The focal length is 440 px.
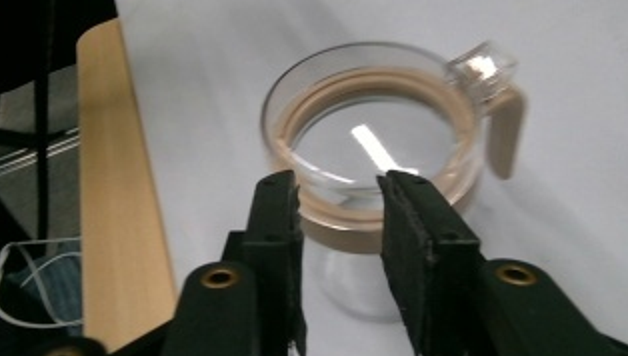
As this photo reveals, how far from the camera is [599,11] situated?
31.3cm

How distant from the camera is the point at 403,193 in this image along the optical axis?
0.091 meters

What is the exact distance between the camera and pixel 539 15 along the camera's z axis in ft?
1.054

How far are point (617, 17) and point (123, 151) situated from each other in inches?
14.58

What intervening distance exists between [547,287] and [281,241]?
4.2 centimetres

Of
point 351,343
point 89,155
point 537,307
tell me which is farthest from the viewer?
point 89,155

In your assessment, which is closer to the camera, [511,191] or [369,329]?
[369,329]

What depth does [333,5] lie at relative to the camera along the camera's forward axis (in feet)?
1.218

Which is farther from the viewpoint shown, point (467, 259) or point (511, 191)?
point (511, 191)

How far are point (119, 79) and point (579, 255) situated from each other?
1.201ft

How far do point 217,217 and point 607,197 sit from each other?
216mm

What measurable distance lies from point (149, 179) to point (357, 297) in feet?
0.565

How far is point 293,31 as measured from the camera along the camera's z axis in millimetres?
359

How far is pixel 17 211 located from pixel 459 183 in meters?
1.294

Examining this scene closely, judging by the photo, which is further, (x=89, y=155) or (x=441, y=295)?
(x=89, y=155)

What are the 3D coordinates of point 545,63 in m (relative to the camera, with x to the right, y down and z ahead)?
(0.154, -0.077, 0.292)

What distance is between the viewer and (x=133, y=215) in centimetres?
29.2

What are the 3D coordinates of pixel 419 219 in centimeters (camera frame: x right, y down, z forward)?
(1.9, 0.8, 8.1)

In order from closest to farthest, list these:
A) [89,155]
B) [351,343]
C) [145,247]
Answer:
[351,343], [145,247], [89,155]

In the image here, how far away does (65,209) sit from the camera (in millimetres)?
1126

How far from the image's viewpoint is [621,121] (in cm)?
25.6

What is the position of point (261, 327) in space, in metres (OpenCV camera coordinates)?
(-0.009, 0.026, 0.075)

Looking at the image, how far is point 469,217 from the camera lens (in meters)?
0.236
